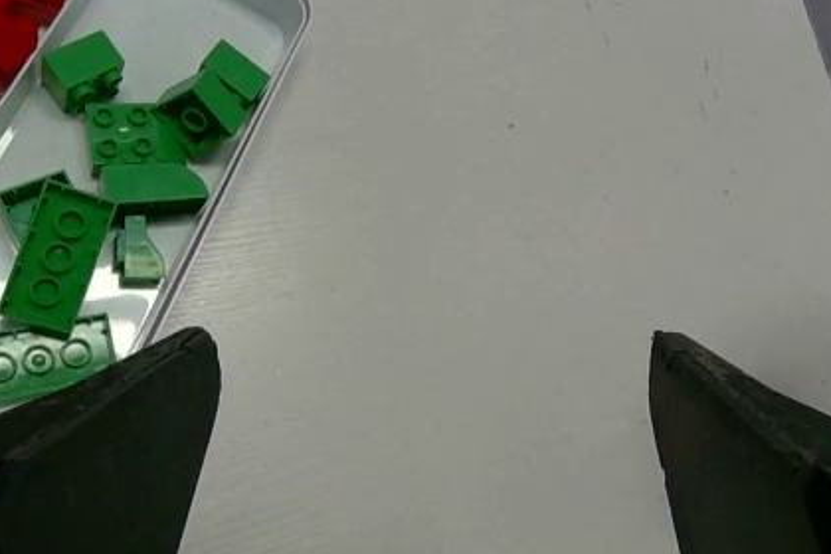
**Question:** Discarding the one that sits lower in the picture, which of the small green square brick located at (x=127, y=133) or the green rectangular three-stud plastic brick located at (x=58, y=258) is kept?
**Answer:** the small green square brick

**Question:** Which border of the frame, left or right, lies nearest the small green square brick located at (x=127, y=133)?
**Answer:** left

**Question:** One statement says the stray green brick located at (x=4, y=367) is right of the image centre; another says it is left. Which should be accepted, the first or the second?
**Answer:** the second

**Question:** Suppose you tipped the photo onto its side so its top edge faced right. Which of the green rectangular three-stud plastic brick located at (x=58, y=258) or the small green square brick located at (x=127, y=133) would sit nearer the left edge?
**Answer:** the green rectangular three-stud plastic brick

